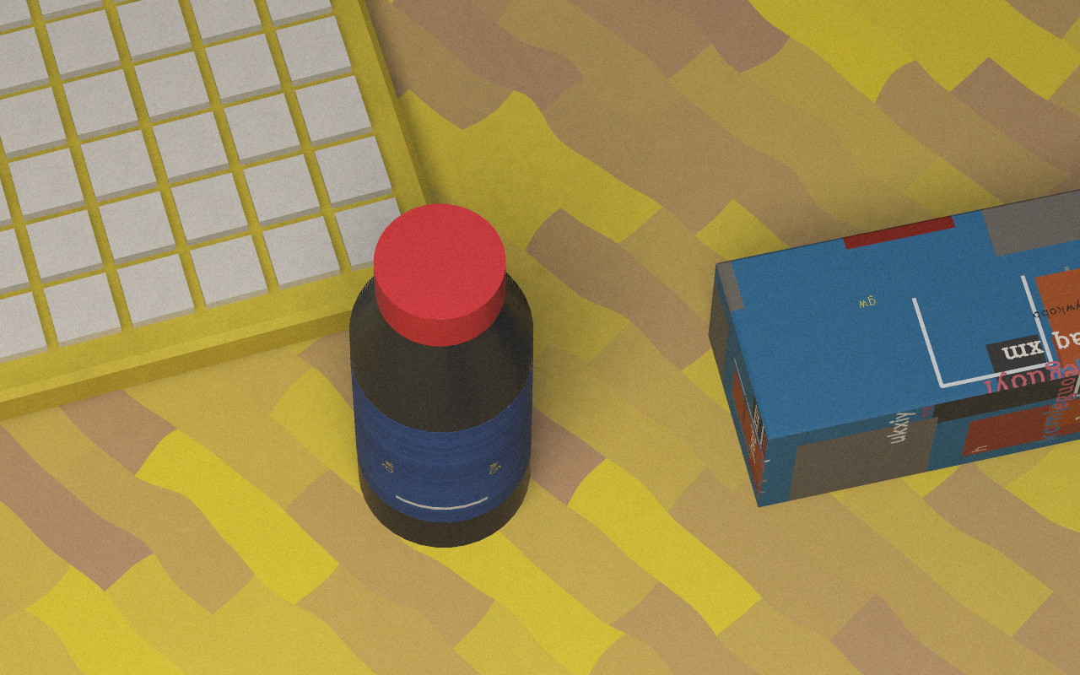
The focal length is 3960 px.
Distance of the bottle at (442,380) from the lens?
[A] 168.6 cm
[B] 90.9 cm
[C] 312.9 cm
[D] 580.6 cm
[B]
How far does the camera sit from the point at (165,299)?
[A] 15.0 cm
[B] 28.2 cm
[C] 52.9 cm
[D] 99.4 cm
[D]
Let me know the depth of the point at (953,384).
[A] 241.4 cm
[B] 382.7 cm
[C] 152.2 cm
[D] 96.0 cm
[D]
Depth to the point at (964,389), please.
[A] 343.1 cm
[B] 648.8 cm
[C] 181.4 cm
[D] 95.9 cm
[D]
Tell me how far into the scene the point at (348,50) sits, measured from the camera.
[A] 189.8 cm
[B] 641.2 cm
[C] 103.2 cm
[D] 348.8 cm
[C]
